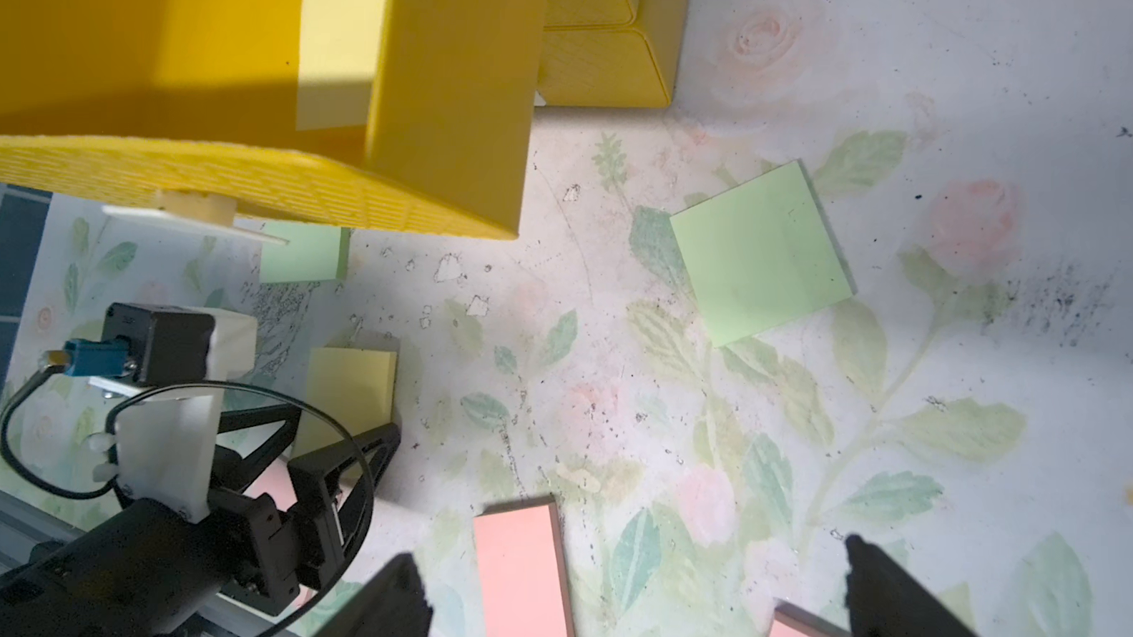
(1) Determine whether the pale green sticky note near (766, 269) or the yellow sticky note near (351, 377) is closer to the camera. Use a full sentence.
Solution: In the depth comparison of the pale green sticky note near (766, 269) and the yellow sticky note near (351, 377), the closer one is the pale green sticky note.
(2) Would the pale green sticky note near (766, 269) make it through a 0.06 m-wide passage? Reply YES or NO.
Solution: NO
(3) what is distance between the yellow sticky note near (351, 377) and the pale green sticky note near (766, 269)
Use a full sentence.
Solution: The pale green sticky note near (766, 269) lies at a distance from the yellow sticky note near (351, 377) of about 0.282 m.
